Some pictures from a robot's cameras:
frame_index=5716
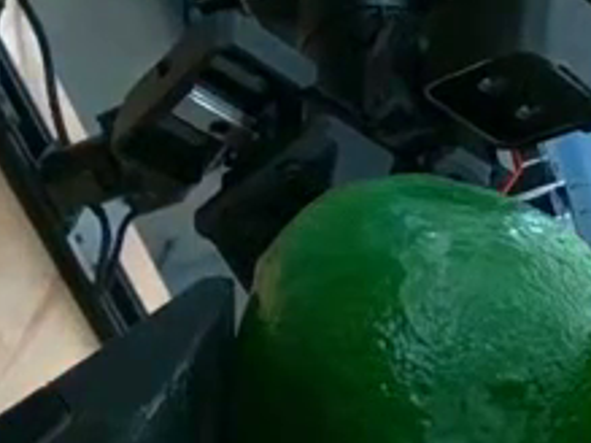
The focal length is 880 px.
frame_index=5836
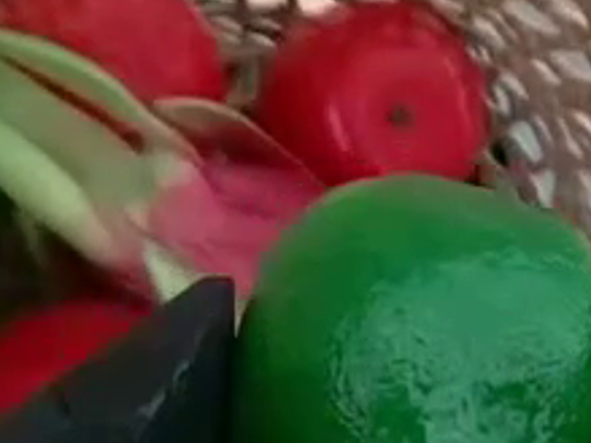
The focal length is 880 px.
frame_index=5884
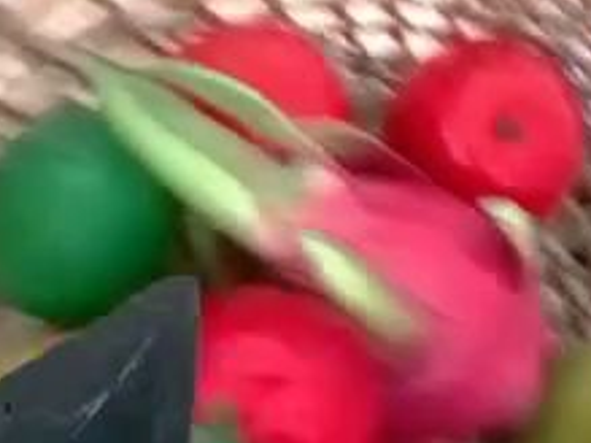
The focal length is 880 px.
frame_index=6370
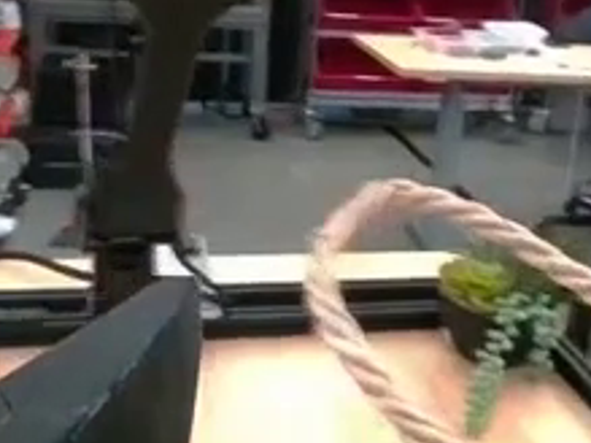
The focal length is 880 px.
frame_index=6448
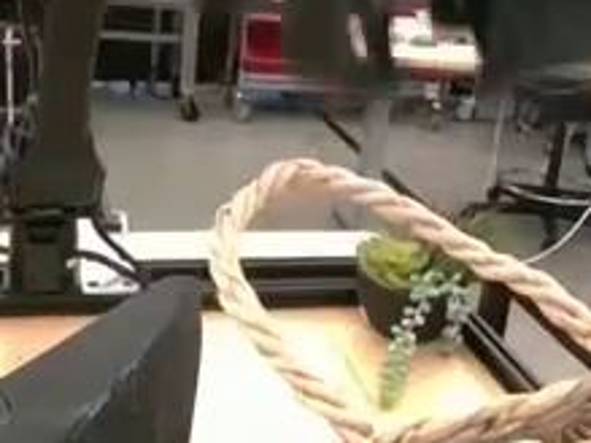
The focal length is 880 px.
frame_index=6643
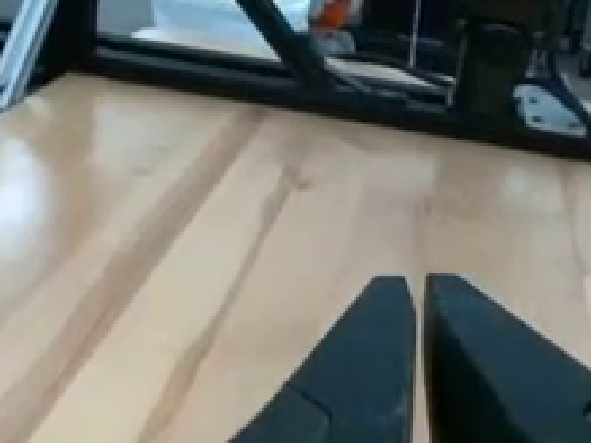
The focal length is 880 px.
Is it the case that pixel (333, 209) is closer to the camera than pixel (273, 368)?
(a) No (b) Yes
a
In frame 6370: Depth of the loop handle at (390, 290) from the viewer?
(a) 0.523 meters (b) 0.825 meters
b
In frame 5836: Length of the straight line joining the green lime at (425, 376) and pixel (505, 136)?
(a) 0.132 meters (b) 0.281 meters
b
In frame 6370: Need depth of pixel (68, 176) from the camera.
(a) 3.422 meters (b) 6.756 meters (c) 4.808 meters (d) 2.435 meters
a
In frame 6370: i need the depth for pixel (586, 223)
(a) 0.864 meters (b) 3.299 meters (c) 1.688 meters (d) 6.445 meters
b
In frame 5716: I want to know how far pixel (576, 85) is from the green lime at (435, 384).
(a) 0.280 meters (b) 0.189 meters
b
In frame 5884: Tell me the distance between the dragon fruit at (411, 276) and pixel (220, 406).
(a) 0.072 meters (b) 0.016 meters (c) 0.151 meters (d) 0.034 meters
a
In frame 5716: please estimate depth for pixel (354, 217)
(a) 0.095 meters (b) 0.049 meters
a
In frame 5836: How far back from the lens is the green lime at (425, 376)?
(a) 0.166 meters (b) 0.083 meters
b
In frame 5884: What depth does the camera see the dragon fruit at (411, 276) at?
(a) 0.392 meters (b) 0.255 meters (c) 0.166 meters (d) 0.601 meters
b
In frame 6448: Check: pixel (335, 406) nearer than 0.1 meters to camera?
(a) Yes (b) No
b
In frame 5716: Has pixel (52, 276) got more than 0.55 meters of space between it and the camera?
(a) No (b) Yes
b
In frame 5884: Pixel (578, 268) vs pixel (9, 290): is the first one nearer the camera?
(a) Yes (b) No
b
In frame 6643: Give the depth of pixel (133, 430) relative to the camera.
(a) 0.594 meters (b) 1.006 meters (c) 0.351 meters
c
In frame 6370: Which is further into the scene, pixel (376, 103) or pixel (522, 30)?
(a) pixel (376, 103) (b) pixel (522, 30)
a
